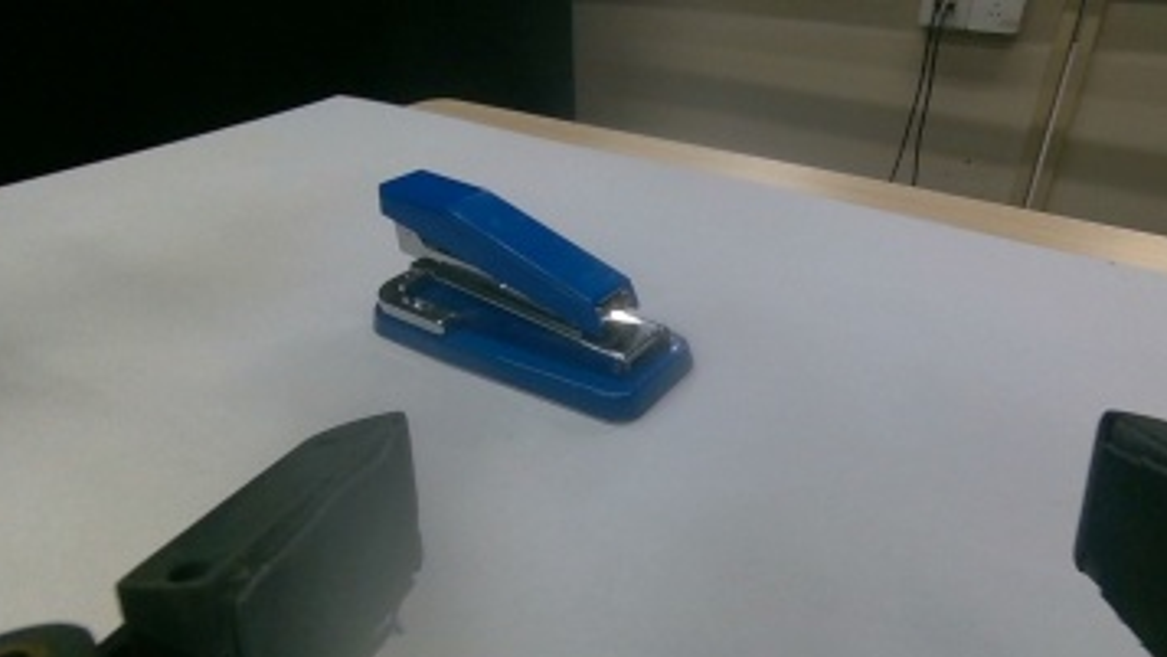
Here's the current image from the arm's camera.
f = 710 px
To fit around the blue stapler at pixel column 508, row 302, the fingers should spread 57 millimeters.
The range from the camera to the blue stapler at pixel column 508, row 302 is 268 millimeters.
